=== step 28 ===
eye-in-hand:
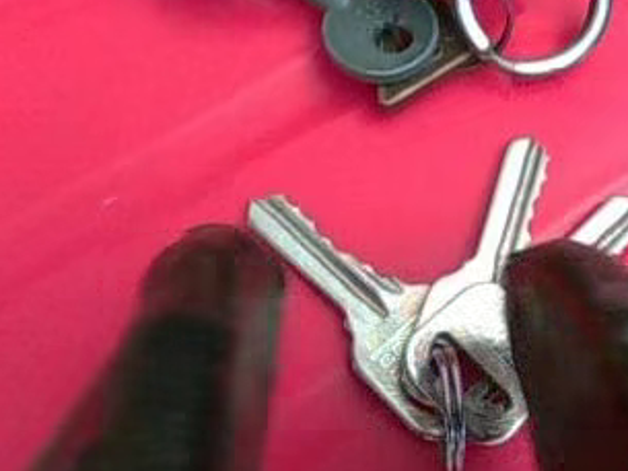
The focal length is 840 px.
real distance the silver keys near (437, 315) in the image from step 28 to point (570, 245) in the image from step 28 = 1 inch
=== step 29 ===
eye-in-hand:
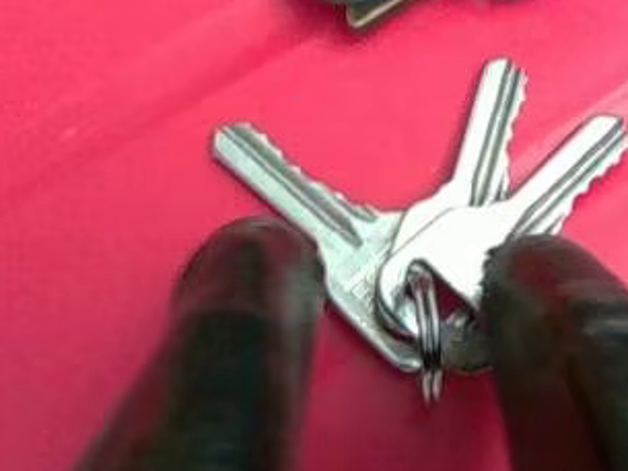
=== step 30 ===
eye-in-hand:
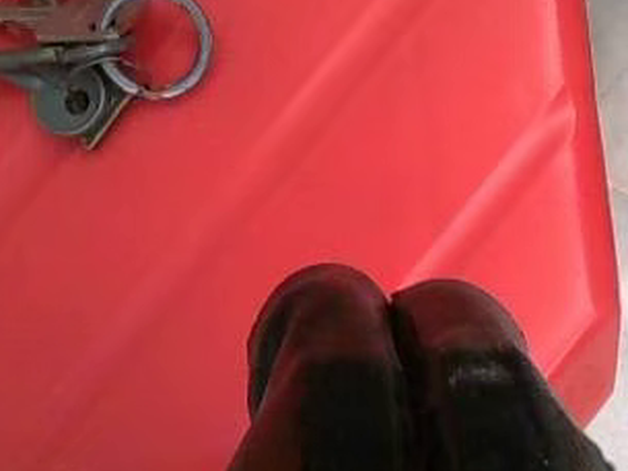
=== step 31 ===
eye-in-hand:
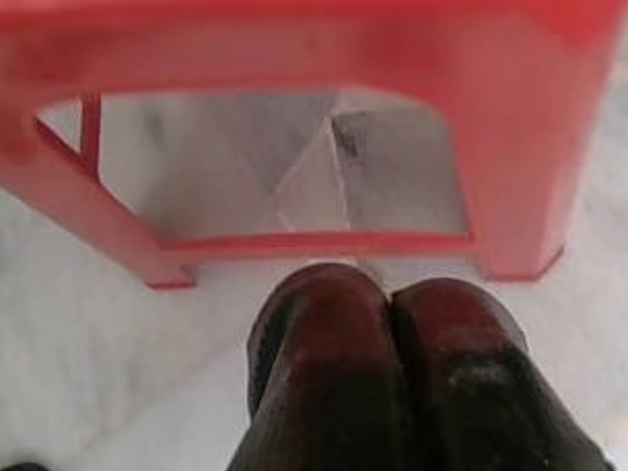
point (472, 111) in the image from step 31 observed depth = 12 inches
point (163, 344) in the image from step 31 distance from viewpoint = 26 inches
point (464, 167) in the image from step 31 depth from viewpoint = 14 inches
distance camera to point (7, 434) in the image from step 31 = 26 inches
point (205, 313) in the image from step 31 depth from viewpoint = 26 inches
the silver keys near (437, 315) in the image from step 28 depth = 4 inches
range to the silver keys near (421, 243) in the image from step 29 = 4 inches
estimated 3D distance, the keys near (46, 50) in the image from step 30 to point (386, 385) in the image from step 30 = 6 inches
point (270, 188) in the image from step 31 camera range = 26 inches
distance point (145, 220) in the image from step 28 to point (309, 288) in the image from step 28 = 1 inch
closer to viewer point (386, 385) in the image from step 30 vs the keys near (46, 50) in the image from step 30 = point (386, 385) in the image from step 30
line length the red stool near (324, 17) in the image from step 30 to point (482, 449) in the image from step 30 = 6 inches
